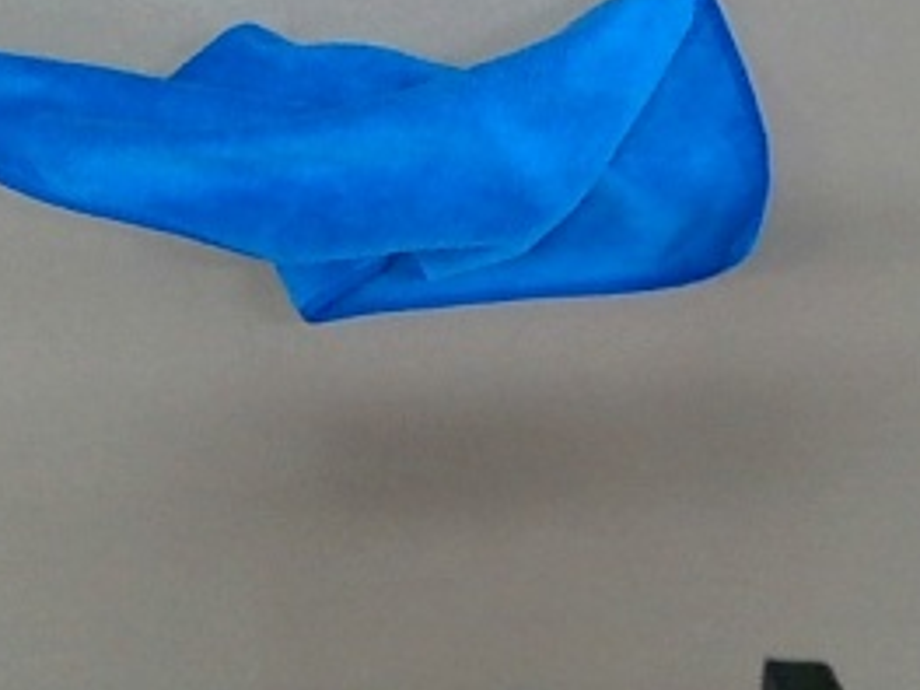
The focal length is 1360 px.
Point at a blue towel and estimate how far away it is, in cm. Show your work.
Location: (589, 162)
Edge pixels: (35, 197), (761, 119)
Size in the image = sqrt((761 - 35)**2 + (197 - 119)**2) = 730 px
Physical size ~ 28.4 cm
Depth = focal length * physical size / size in the image = 1360 * 28.4 / 730 = 52.9 cm
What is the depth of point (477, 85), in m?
0.510
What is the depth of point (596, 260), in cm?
54.0
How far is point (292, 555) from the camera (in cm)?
56.2
